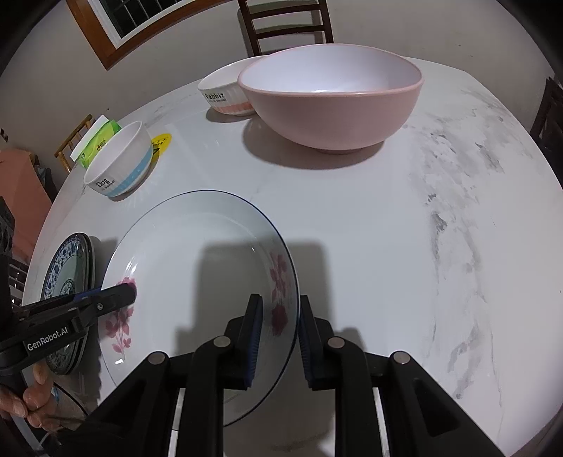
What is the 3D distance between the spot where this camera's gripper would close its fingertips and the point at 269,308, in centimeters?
0.7

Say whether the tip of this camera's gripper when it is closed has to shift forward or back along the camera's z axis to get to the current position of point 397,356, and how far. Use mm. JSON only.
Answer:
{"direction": "back", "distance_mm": 66}

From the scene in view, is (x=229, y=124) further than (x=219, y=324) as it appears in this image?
Yes

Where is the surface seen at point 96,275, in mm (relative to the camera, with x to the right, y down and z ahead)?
(-220, 39, 191)

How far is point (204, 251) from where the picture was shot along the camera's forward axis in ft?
0.528

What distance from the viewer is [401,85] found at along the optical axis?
0.132 meters

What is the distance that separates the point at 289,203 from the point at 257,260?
0.179ft

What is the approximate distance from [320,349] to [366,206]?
114 millimetres

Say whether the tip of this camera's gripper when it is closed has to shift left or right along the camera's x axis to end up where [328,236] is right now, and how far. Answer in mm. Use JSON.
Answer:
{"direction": "right", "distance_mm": 34}

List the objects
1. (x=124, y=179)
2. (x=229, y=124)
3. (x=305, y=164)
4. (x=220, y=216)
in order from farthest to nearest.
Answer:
(x=229, y=124)
(x=124, y=179)
(x=305, y=164)
(x=220, y=216)

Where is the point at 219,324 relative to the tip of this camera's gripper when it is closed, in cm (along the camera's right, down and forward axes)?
(-4.0, 1.8, 0.4)

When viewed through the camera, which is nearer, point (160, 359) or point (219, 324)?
point (160, 359)

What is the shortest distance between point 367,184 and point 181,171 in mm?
201

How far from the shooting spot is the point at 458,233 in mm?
122

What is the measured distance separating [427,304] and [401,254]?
0.127 ft

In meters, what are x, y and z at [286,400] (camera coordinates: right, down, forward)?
(0.005, 0.094, 0.104)

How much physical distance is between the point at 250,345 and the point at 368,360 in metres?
0.047

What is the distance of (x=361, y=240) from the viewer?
0.461 ft

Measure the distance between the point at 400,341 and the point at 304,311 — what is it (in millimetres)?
67

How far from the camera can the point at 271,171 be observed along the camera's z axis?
18.8 cm

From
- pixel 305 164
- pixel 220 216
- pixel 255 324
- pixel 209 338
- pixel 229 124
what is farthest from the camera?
pixel 229 124

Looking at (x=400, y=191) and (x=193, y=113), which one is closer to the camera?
(x=400, y=191)

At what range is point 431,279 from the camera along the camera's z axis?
0.116m

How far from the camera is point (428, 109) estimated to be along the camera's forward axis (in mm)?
190

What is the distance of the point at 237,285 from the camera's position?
14.3 cm

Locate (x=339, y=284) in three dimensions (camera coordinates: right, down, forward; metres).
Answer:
(0.039, 0.026, 0.132)

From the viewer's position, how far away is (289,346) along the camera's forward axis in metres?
0.101
